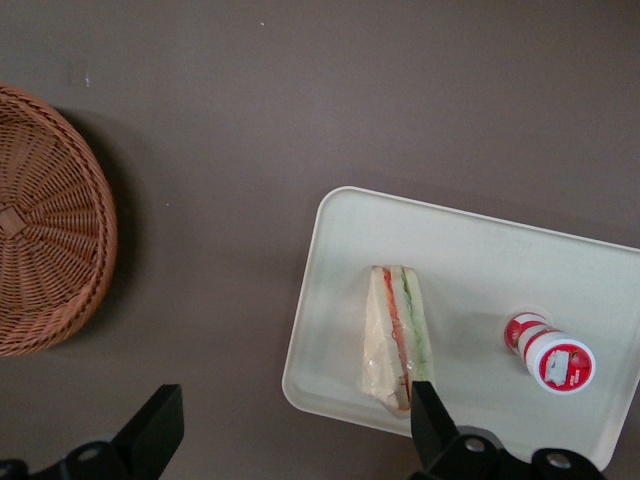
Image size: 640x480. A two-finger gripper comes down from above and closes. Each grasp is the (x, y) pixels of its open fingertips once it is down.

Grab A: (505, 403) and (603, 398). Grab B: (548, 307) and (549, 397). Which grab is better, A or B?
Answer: B

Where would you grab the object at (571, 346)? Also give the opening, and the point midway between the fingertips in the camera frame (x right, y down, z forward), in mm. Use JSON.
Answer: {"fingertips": [[520, 381], [576, 326]], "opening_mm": 73, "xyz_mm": [214, 103, 366]}

